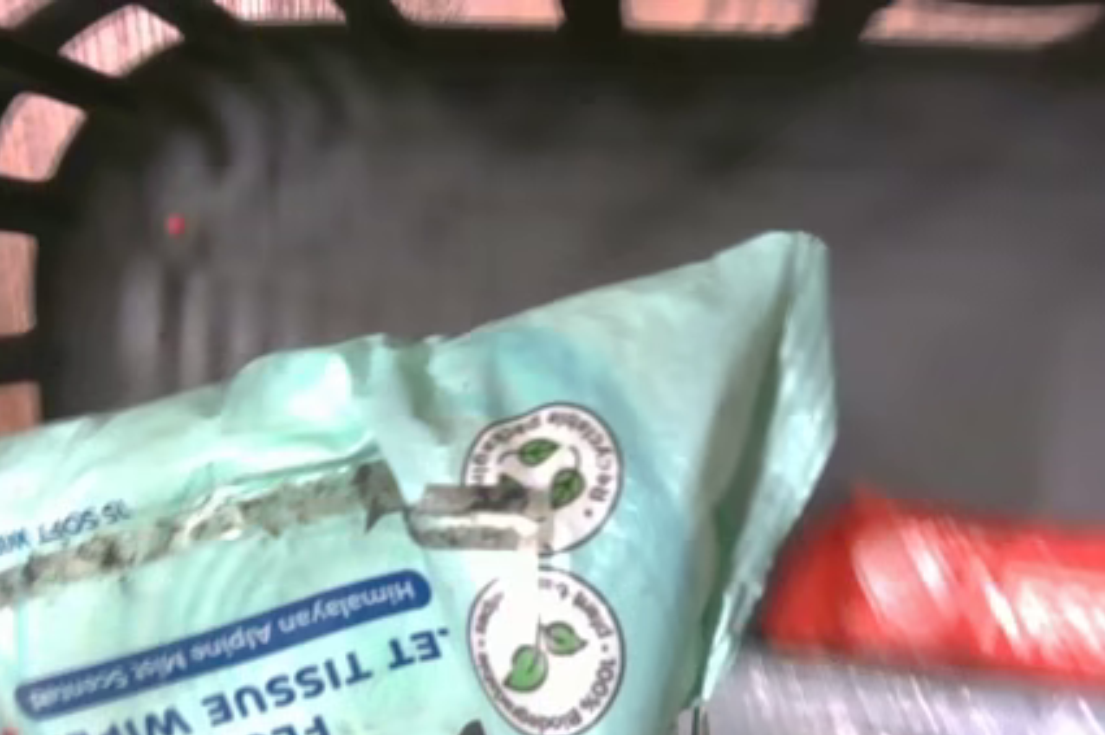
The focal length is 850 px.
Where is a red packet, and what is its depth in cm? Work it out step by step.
Location: (921, 585)
Edge pixels: (1071, 682), (1093, 530)
Size in pixels = sqrt((1093 - 1071)^2 + (682 - 530)^2) = 154 px
Actual size: about 2.9 cm
Distance = focal length * actual size / size in pixels = 850 * 2.9 / 154 = 16.0 cm
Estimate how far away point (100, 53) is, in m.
0.140
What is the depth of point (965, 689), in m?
0.158
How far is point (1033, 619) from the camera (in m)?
0.155
